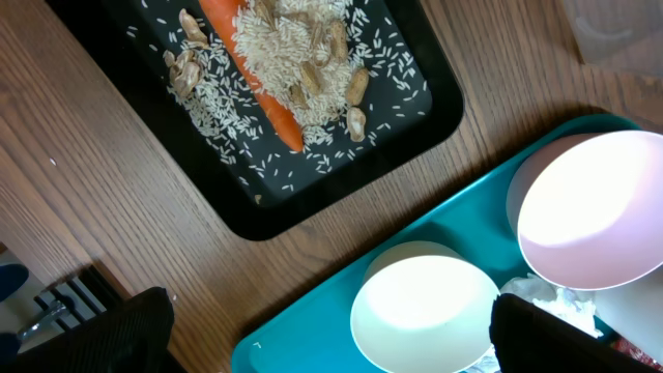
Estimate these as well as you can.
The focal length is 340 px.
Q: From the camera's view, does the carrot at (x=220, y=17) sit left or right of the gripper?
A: left
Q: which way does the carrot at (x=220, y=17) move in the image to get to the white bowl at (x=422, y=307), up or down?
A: down
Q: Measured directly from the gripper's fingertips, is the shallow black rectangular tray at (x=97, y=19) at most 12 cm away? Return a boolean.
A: false
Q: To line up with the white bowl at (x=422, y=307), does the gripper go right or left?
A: right
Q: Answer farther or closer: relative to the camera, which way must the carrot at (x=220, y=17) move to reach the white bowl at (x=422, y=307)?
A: farther
